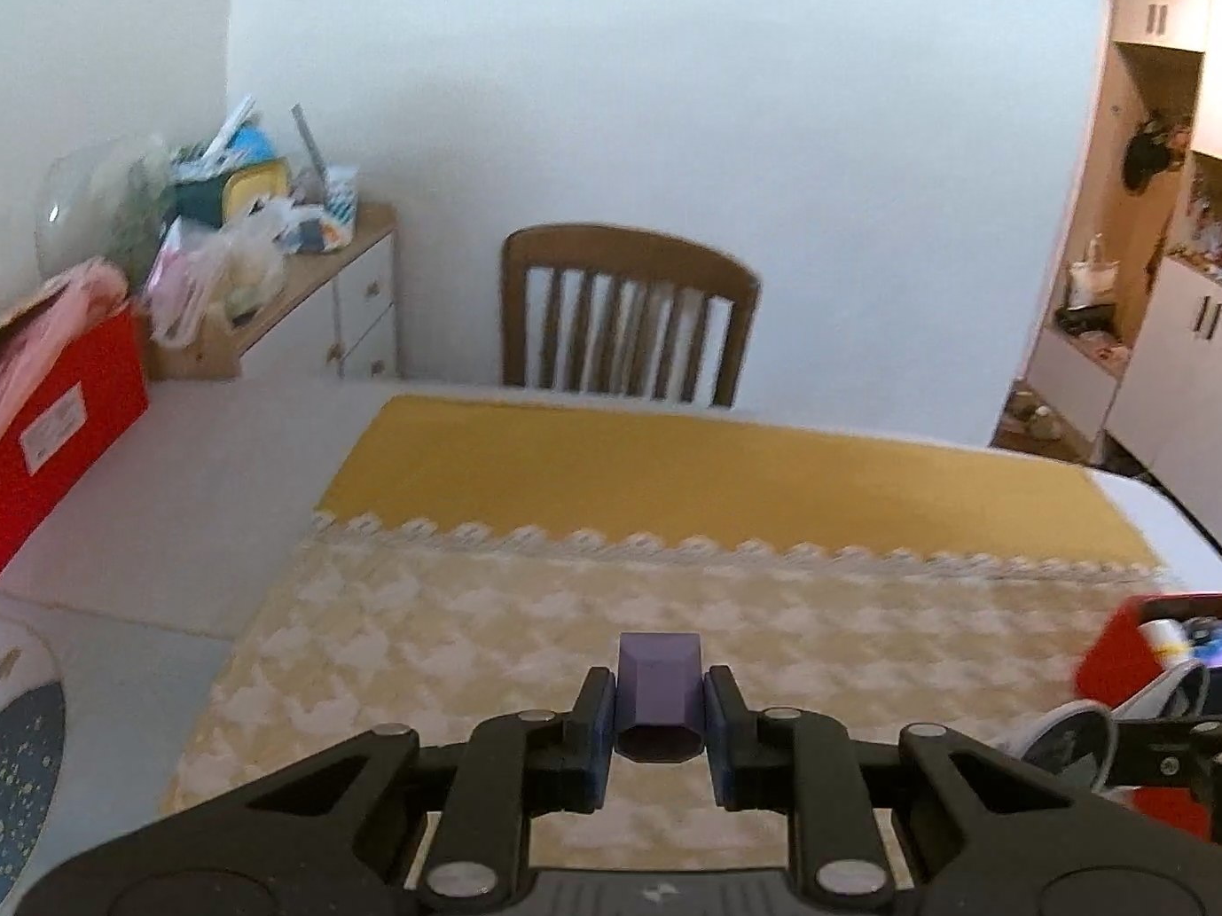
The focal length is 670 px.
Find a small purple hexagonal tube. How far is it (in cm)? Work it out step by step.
Pixel: (661, 669)
Opposite edges: (660, 633), (660, 762)
Size in pixels = 762 - 633 = 129 px
Physical size: about 3.0 cm
Distance = focal length * physical size / size in pixels = 670 * 3.0 / 129 = 15.6 cm
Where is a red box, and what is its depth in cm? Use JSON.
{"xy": [95, 384], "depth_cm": 38.7}
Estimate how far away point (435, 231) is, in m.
1.036
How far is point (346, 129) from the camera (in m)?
0.900
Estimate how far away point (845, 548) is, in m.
0.426
